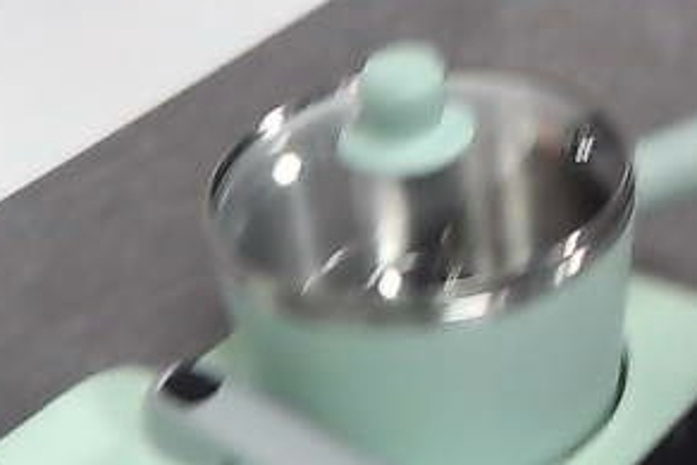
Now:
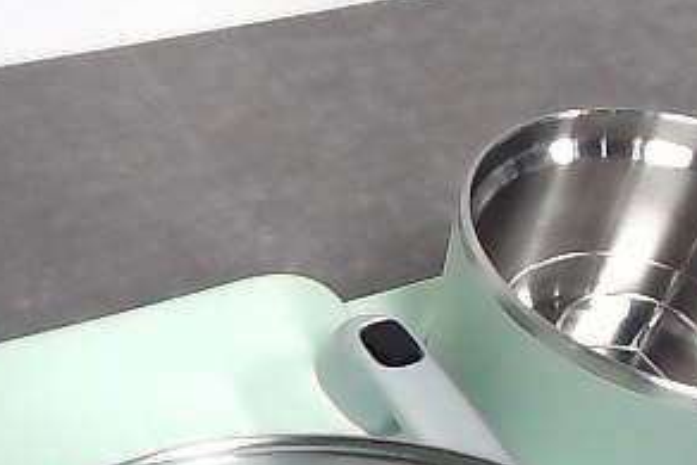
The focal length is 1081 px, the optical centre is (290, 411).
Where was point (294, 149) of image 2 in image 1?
[96, 274]
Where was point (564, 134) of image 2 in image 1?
[280, 150]
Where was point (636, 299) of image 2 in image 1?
[418, 263]
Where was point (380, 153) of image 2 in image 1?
[175, 245]
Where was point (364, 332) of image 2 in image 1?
[165, 387]
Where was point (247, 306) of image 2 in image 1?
[66, 417]
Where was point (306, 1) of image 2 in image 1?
[64, 147]
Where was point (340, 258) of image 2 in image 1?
[169, 348]
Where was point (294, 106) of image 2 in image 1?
[84, 238]
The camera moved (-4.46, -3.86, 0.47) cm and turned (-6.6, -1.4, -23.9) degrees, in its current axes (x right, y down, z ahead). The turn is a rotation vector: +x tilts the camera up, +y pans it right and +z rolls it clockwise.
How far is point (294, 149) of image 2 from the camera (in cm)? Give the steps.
In image 1: (96, 274)
Lens distortion: small
Without the rotation = (96, 274) rotated by (6.6, 1.4, 23.9) degrees = (217, 86)
Disparity in x = 217 - 294 = -77 px
Pixels from centre = 217 - 290 = -73 px
Depth = (focal length · move right - pixels from centre · move ahead) / disparity = (1081 · (-4.46) - (-73) · 0.47) / (-77) = (-4821.26 - (-34.31)) / (-77) = -4786.95 / (-77) = 62.2 cm
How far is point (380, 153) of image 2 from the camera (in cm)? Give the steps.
In image 1: (175, 245)
Lens distortion: small
Without the rotation = (175, 245) rotated by (6.6, 1.4, 23.9) degrees = (303, 90)
Disparity in x = 303 - 380 = -77 px
Pixels from centre = 303 - 290 = 13 px
Depth = (focal length · move right - pixels from centre · move ahead) / disparity = (1081 · (-4.46) - 13 · 0.47) / (-77) = (-4821.26 - 6.11) / (-77) = -4827.37 / (-77) = 62.7 cm
